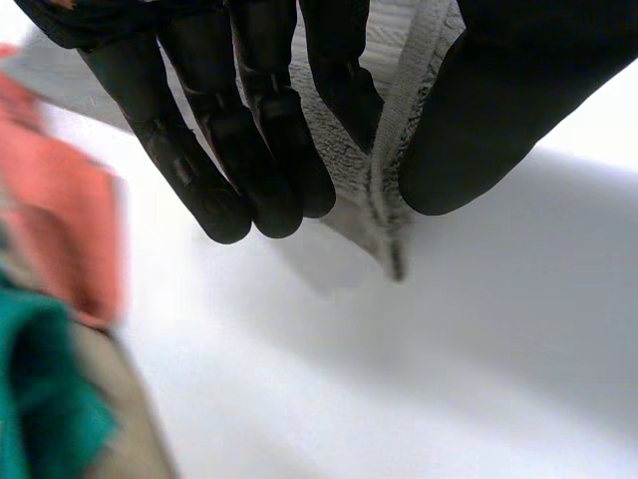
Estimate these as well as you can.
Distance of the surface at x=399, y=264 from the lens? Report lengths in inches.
approx. 6.9 inches
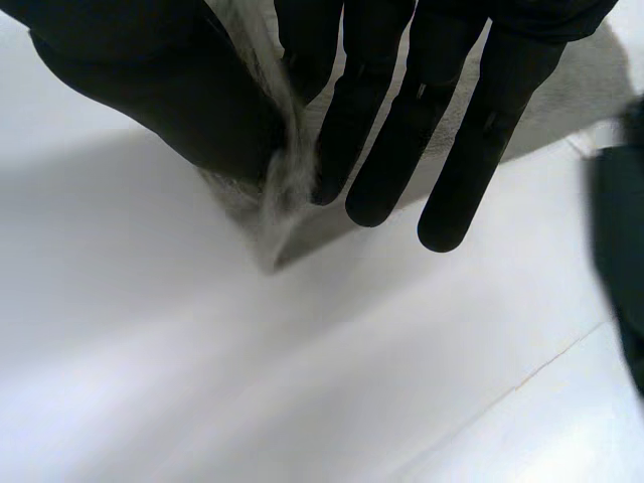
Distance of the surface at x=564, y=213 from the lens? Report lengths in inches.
approx. 10.4 inches
